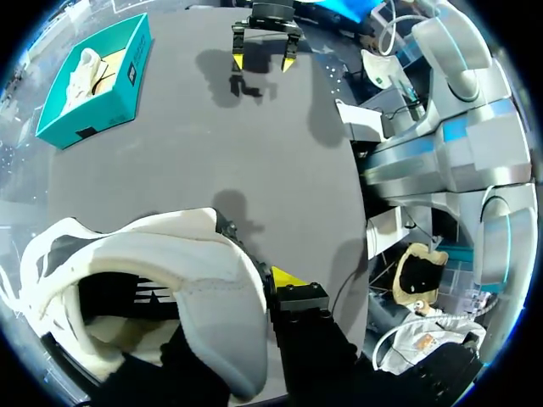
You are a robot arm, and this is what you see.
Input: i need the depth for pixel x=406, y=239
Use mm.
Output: 930 mm
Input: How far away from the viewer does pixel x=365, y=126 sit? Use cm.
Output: 83.0 cm
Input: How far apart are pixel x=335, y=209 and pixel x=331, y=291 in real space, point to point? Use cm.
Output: 24.0 cm
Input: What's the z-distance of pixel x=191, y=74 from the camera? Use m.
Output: 0.377 m
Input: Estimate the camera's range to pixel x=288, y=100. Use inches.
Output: 17.9 in
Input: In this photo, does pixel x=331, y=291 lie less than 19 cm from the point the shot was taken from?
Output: no
